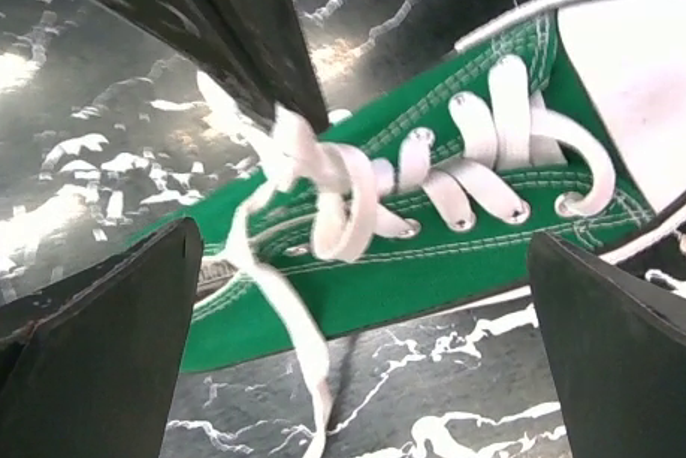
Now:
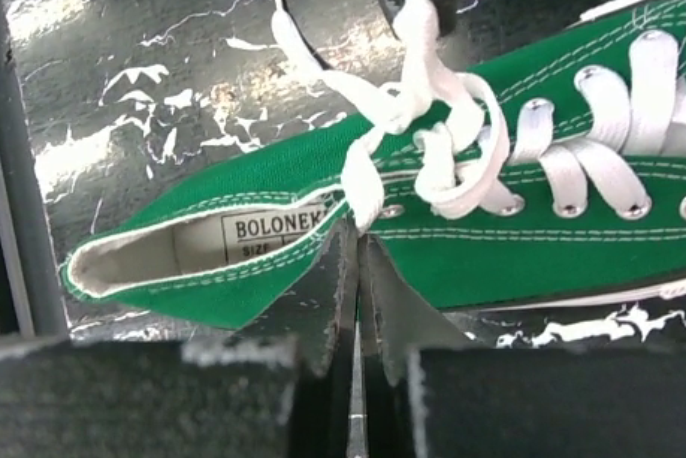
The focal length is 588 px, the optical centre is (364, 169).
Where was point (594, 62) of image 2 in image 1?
[463, 88]
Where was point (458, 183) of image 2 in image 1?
[348, 219]
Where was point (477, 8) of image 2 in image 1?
[373, 44]
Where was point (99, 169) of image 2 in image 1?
[53, 239]
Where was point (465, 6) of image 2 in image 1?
[361, 43]
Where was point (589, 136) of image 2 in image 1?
[465, 157]
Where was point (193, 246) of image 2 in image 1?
hidden
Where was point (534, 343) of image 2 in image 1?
[468, 341]
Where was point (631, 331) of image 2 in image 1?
hidden
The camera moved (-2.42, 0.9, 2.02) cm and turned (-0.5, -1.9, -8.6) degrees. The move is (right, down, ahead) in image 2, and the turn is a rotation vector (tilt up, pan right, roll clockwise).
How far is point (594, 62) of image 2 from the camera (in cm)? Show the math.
Same point in image 1: (463, 88)
Lens distortion: small
Corrected for the turn = (463, 88) rotated by (0.5, 1.9, 8.6) degrees = (495, 100)
Parallax in x = 495 − 594 = -99 px
Pixels from centre = 495 − 364 = 131 px
Depth = (focal length × move right − pixels from centre × move ahead) / parallax = (588 × (-2.42) − 131 × 2.02) / (-99) = (-1422.96 − 264.62) / (-99) = -1687.58 / (-99) = 17.0 cm
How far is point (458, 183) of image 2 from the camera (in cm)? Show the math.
Same point in image 1: (348, 219)
Lens distortion: small
Corrected for the turn = (348, 219) rotated by (0.5, 1.9, 8.6) degrees = (361, 212)
Parallax in x = 361 − 458 = -97 px
Pixels from centre = 361 − 364 = -3 px
Depth = (focal length × move right − pixels from centre × move ahead) / parallax = (588 × (-2.42) − (-3) × 2.02) / (-97) = (-1422.96 − (-6.06)) / (-97) = -1416.9 / (-97) = 14.6 cm
